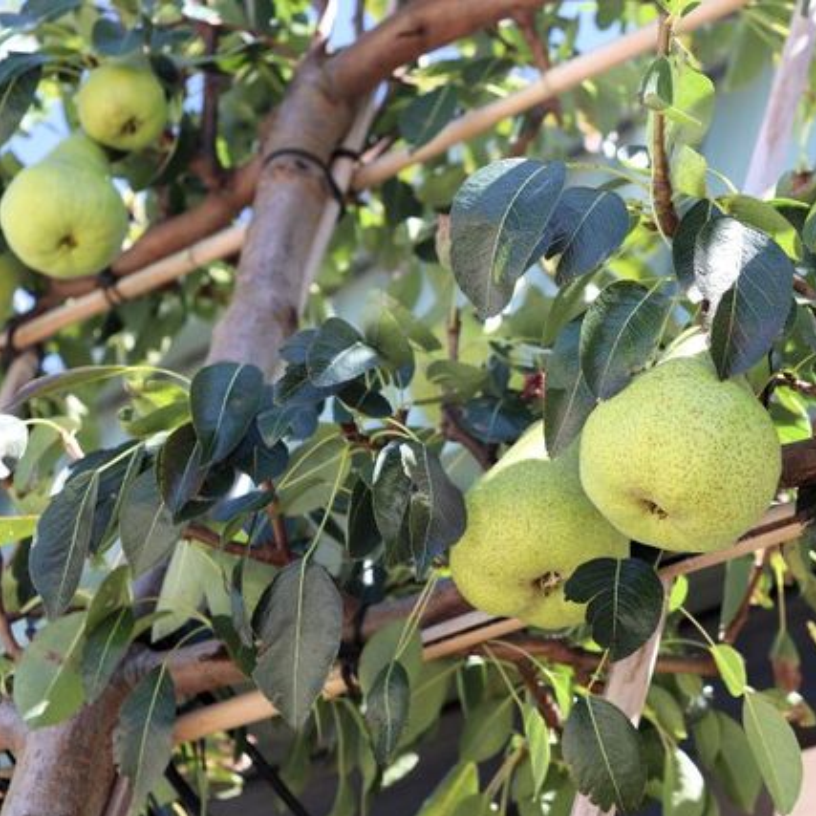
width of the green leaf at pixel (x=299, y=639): 3.2 centimetres
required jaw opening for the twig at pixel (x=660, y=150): 0.5 centimetres
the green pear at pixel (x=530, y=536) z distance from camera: 104.9 centimetres
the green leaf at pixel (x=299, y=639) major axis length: 6.6 centimetres
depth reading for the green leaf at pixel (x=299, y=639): 105.9 centimetres
